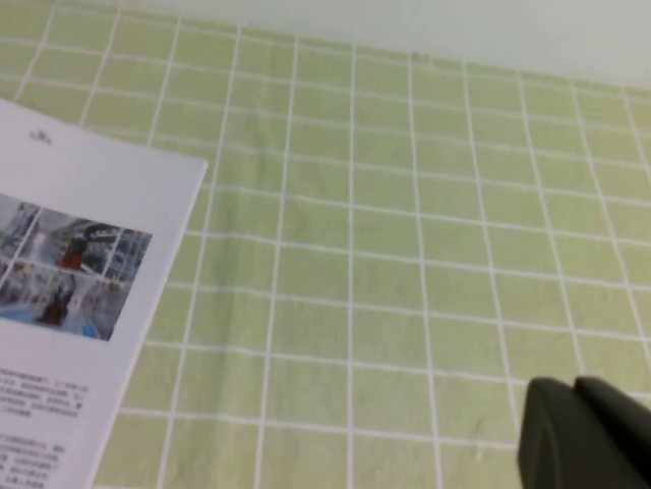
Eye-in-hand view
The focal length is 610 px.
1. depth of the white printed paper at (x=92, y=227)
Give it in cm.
38.5
